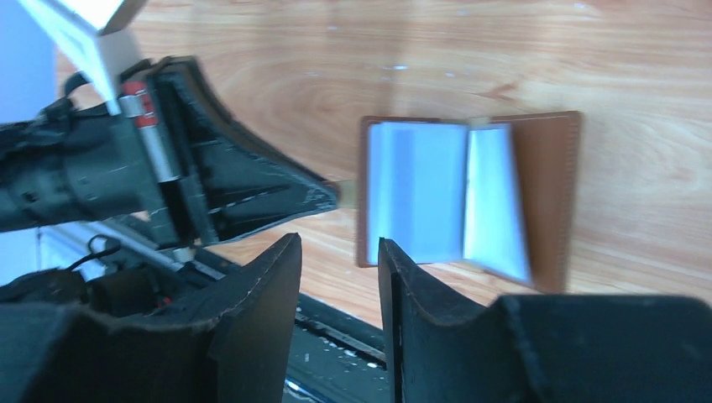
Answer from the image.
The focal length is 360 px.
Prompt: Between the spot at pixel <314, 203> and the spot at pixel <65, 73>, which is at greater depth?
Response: spot at pixel <65, 73>

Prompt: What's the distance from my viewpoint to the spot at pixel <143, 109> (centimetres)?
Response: 15.9

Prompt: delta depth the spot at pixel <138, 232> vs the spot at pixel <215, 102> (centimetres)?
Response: 26.8

